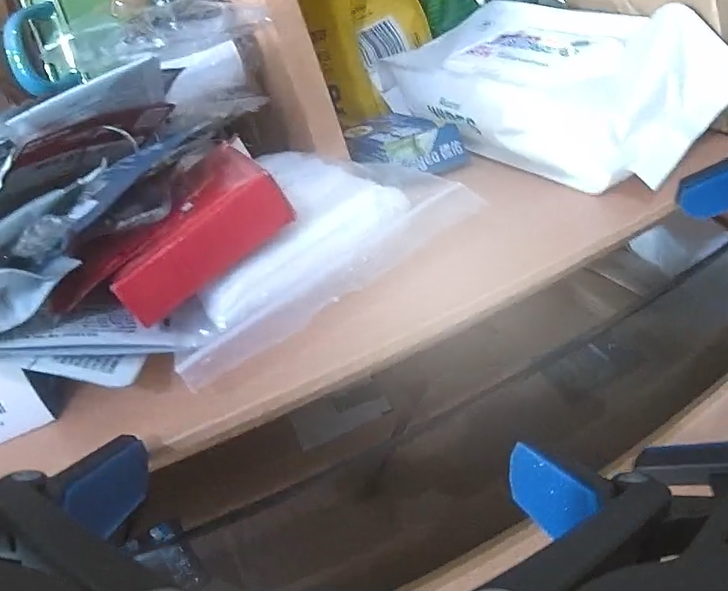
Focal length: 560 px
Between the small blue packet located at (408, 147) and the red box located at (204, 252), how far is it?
Somewhere around 0.142 m.

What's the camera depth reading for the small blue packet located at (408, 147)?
Close to 0.273 m.

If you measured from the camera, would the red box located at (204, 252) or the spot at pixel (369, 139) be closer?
The red box located at (204, 252).

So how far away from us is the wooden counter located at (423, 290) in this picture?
I'd say 0.188 m.

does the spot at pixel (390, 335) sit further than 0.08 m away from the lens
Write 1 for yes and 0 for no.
1

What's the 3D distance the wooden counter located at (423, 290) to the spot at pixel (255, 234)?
Around 0.059 m, point to point.

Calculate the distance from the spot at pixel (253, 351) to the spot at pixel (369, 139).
Close to 0.165 m.

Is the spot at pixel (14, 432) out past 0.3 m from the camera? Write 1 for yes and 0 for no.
0

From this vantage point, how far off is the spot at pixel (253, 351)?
Around 0.179 m.

